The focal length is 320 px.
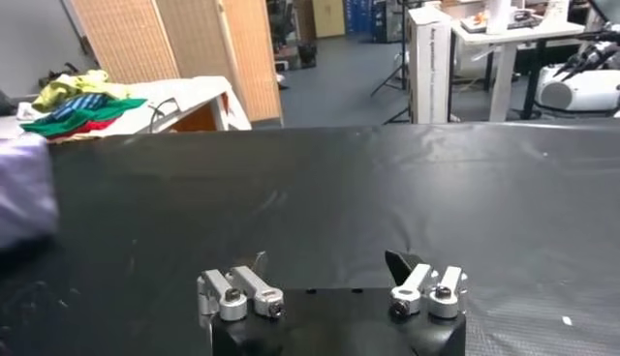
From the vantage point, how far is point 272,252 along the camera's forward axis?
35.7 cm

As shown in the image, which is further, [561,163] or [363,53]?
[363,53]

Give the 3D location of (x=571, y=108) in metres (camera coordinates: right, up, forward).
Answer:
(1.813, 0.526, 2.210)

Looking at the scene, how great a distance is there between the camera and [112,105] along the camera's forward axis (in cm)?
94.2

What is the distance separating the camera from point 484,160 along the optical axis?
450mm

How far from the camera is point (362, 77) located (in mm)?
3908

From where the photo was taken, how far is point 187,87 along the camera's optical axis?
116.2 cm

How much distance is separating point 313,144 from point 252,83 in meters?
2.198

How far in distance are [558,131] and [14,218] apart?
0.765 meters

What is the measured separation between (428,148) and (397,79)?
341.1 centimetres

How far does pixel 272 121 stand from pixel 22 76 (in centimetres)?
274.0

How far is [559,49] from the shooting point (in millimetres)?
2725

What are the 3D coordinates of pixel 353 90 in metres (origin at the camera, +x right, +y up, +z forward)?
(0.456, 1.041, 3.552)

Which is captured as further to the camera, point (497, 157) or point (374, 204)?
point (497, 157)

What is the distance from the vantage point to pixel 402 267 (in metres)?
0.202

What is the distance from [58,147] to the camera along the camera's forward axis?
2.628 feet

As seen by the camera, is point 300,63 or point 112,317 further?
point 300,63
